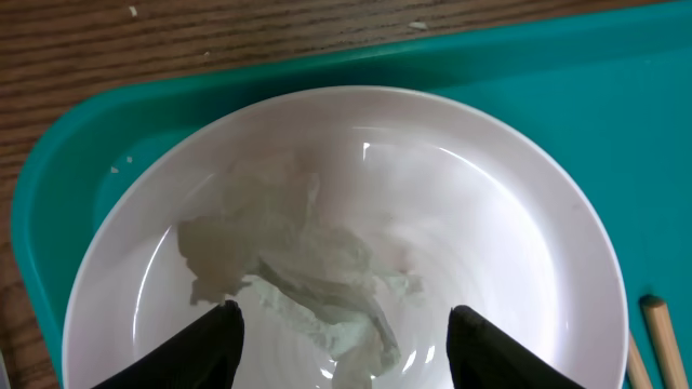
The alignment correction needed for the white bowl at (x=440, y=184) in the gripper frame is 3.3 cm to the right and 2.2 cm up.
